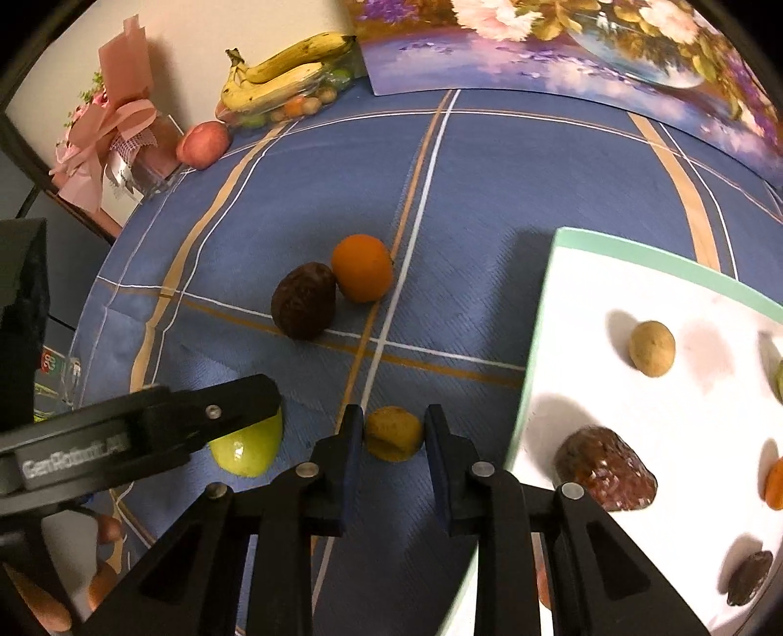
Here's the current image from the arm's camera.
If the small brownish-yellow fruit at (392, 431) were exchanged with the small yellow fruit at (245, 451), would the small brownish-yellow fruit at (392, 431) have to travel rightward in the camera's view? no
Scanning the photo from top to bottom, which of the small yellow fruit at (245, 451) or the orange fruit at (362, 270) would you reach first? the orange fruit
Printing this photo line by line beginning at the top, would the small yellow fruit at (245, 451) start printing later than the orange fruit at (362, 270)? yes
